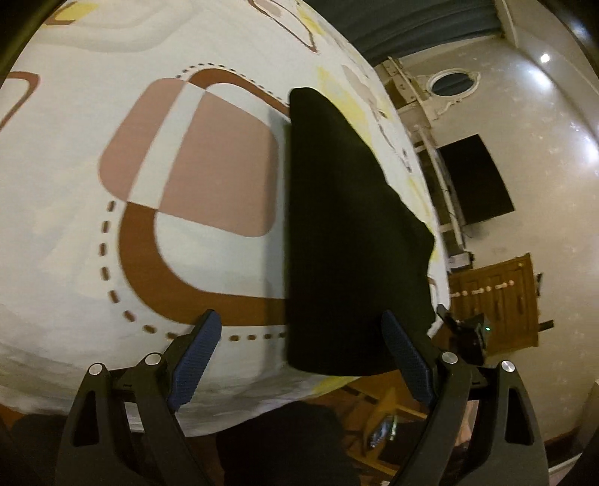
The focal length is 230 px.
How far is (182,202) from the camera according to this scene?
0.392 ft

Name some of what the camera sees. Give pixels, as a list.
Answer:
- patterned bedsheet (94, 209)

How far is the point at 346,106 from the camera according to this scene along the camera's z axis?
0.404 metres

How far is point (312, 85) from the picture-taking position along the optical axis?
12.39 inches

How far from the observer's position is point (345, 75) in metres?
0.515

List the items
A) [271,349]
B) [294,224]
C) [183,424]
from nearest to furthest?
[183,424] < [271,349] < [294,224]

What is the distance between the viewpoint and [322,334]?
0.457 ft

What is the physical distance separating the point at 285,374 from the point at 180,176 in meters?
0.155

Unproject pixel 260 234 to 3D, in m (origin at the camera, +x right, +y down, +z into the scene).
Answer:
(-0.029, -0.011, 0.159)

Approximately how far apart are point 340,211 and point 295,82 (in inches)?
9.81

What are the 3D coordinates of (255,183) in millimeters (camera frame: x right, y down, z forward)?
(-36, -50, 167)

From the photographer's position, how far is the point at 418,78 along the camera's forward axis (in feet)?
6.863

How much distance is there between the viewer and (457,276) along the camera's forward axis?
1394mm

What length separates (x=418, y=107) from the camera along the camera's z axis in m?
1.815

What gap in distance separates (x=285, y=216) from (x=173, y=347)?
132mm

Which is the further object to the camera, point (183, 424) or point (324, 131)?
point (324, 131)

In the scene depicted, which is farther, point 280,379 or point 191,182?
point 280,379

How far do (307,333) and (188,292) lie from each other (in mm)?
79
